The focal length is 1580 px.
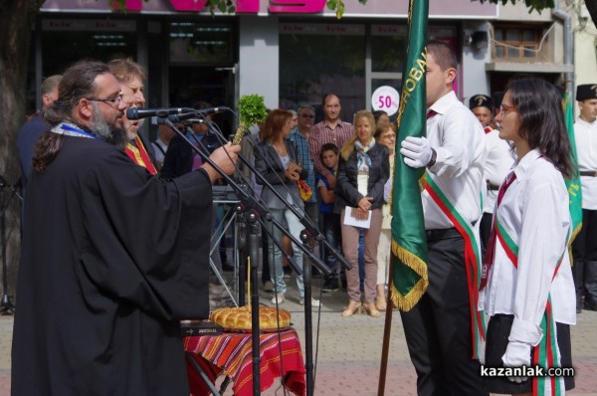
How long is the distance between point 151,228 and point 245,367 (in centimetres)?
158

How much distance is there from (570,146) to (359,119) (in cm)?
876

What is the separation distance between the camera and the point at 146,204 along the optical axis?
6578mm

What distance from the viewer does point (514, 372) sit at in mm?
6561

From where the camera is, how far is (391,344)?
13.8 meters

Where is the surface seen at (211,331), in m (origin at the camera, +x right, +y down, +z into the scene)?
(-0.41, 0.64, 7.49)

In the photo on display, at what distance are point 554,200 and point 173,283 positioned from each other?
1.65 meters

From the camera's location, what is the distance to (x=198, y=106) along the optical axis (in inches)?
694

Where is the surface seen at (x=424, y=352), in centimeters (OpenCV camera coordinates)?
(68, 83, 848)

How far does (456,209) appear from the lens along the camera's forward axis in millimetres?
8272

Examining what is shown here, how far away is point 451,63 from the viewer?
340 inches

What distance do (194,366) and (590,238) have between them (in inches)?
370

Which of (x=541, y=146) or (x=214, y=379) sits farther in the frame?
(x=214, y=379)

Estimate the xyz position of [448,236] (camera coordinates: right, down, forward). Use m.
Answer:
(0.79, 0.20, 8.34)

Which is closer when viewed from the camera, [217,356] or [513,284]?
[513,284]

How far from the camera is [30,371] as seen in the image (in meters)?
6.73

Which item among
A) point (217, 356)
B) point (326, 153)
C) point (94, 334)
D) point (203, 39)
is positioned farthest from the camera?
point (203, 39)

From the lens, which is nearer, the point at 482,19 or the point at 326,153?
the point at 326,153

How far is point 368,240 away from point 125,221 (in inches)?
371

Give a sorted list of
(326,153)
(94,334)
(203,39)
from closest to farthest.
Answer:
(94,334)
(326,153)
(203,39)

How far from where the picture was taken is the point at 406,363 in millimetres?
12514

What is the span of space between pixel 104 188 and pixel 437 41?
9.40 ft

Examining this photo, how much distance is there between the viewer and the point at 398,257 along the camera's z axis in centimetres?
821
